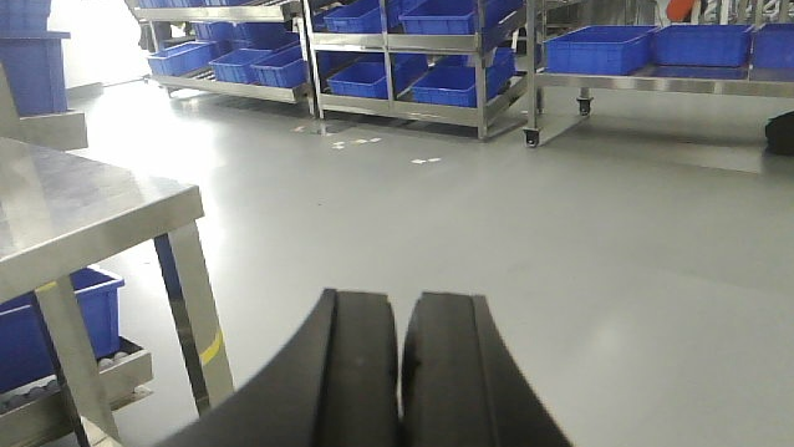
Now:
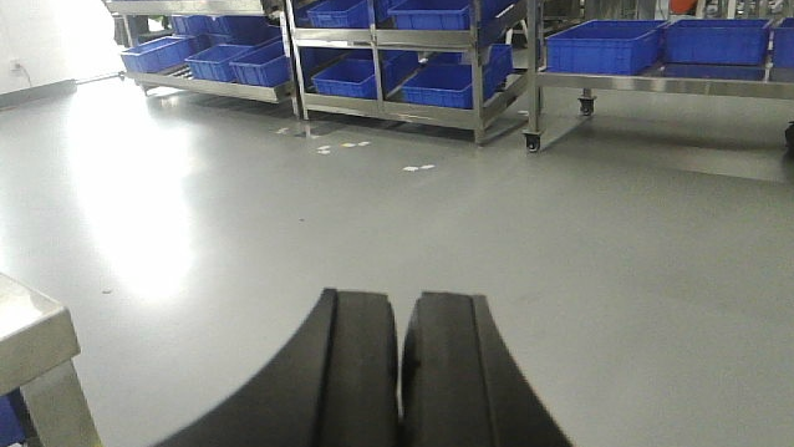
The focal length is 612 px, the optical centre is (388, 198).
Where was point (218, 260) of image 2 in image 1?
[243, 239]
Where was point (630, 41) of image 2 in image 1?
[620, 44]
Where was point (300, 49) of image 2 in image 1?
[317, 52]
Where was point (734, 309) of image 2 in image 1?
[703, 277]
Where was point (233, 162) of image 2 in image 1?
[254, 156]
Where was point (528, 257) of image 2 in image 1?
[522, 235]
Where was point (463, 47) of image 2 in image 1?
[468, 51]
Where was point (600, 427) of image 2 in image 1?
[576, 368]
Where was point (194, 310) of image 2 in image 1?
[224, 279]
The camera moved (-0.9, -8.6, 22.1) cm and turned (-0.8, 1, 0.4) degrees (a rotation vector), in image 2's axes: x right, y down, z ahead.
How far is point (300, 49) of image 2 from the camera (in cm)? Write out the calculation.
In image 1: (317, 52)
Lens distortion: small
With the camera's turn undone = (317, 52) rotated by (0.8, -1, -0.4) degrees = (305, 43)
Disparity in y = 43 - 49 = -6 px, too small to triangulate
Depth by eye ~ 356.8 cm
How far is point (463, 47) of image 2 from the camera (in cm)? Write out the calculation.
In image 1: (468, 51)
Lens distortion: small
With the camera's turn undone = (468, 51) rotated by (0.8, -1, -0.4) degrees = (456, 42)
Disparity in x = 456 - 463 = -7 px, too small to triangulate
Depth by eye ~ 283.9 cm
